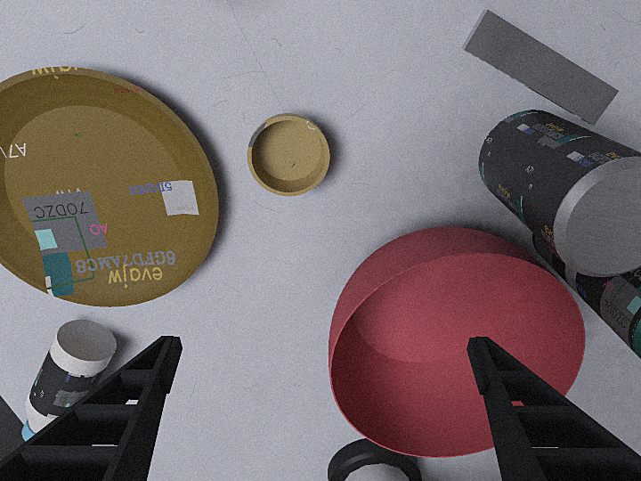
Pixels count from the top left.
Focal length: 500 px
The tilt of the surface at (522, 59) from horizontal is 0 degrees.
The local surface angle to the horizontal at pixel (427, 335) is 0 degrees.
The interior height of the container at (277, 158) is 1.8cm.
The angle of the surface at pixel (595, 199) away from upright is 90 degrees.
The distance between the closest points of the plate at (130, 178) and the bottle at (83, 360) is 2.2cm.
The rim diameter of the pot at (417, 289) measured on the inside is 16.9cm.
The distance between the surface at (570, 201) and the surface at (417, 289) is 17.2cm.
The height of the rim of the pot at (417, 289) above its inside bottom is 8.0cm.
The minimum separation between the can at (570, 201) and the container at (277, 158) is 10.7cm.
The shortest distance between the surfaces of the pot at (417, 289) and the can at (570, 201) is 1.5cm.
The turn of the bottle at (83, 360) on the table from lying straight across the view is 59 degrees.
